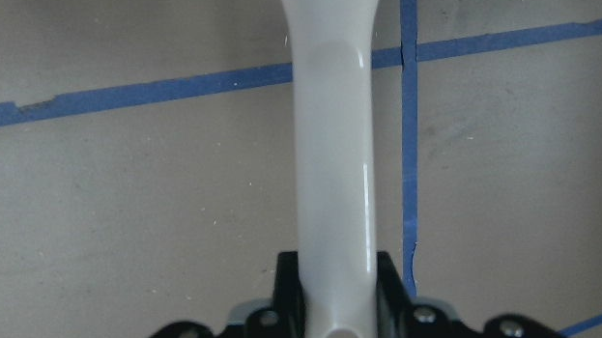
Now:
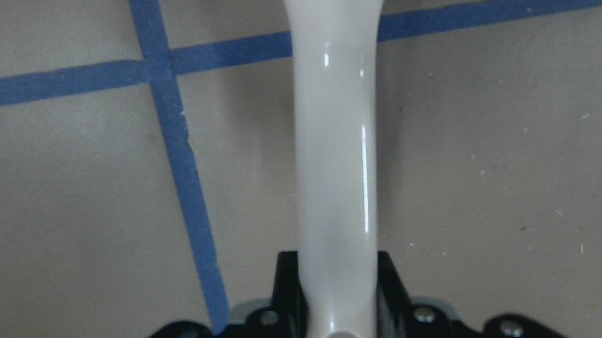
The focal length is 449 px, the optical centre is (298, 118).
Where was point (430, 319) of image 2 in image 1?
on the gripper
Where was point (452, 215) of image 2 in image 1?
[194, 262]
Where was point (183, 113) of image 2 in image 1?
out of view
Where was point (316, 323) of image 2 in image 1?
moved
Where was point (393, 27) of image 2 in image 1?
[108, 99]
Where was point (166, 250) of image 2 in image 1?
out of view
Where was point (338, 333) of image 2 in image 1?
moved
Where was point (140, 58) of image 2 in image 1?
out of view
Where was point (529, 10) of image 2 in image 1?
[236, 84]
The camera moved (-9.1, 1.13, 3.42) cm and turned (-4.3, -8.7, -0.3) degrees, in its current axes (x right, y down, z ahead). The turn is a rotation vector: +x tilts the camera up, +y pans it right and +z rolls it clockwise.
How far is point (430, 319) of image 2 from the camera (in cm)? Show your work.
Match in image 1: it moves with the camera, so can't triangulate
Depth by eye ≈ 11.1 cm
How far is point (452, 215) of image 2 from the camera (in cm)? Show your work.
Match in image 1: (194, 262)
Lens distortion: small
Corrected for the turn = (194, 262) rotated by (4.3, 8.7, 0.3) degrees = (265, 222)
Disparity in x = 265 - 452 = -187 px
Pixels from centre = 265 - 298 = -33 px
Depth = (focal length * move right - pixels from centre * move ahead) / disparity = (449 * (-9.1) - (-33) * 3.42) / (-187) = (-4085.9 - (-112.86)) / (-187) = -3973.04 / (-187) = 21.2 cm
